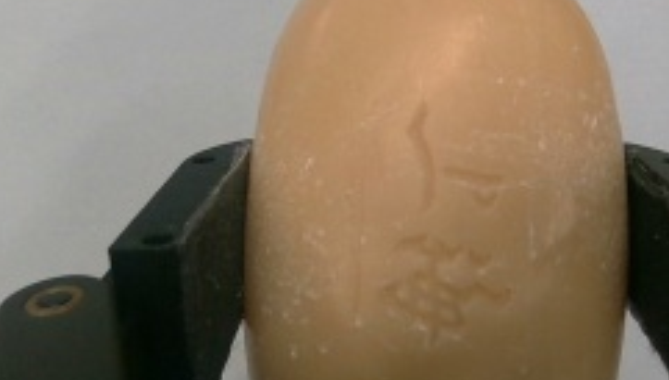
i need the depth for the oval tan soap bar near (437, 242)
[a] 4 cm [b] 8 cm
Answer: [b]
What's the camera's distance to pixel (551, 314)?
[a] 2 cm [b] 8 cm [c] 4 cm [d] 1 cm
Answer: [b]
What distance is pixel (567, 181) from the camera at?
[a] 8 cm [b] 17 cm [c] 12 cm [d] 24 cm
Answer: [a]
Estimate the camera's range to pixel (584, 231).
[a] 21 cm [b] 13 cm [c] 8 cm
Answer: [c]
